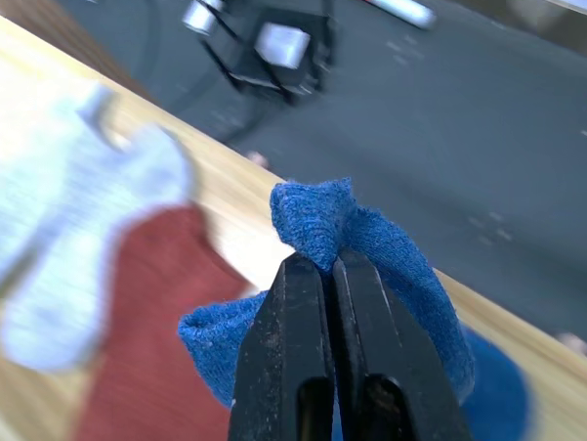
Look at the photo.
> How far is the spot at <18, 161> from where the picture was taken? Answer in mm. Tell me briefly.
From where the picture was taken, the spot at <18, 161> is about 295 millimeters away.
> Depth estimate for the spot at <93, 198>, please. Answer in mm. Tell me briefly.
From the lens, the spot at <93, 198> is about 278 millimeters away.
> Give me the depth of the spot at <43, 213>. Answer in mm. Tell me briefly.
The distance between the lens and the spot at <43, 213> is 281 millimeters.
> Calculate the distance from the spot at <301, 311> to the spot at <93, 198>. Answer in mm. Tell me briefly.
The distance separating the spot at <301, 311> and the spot at <93, 198> is roughly 258 millimeters.
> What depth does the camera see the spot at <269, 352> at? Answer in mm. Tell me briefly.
From the viewpoint of this photo, the spot at <269, 352> is 64 millimeters away.
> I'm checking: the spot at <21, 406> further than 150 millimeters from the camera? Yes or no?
Yes.
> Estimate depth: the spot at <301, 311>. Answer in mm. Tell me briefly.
The depth of the spot at <301, 311> is 70 millimeters.
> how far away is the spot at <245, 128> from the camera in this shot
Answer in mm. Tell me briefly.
The depth of the spot at <245, 128> is 1001 millimeters.
